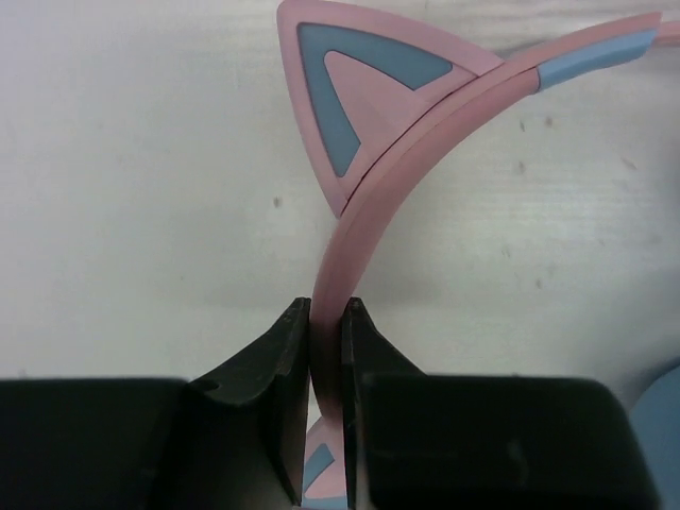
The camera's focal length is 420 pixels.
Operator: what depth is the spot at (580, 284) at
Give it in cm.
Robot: Its depth is about 15.5 cm.
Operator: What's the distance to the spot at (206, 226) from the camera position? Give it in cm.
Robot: The spot at (206, 226) sits about 16.6 cm away.
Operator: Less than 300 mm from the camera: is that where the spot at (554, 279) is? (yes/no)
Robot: Yes
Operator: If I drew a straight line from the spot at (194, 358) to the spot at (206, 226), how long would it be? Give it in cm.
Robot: About 6.9 cm apart.
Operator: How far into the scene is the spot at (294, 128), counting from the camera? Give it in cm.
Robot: Close to 14.5 cm.
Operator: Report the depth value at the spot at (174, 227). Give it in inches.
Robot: It's roughly 6.6 in from the lens.
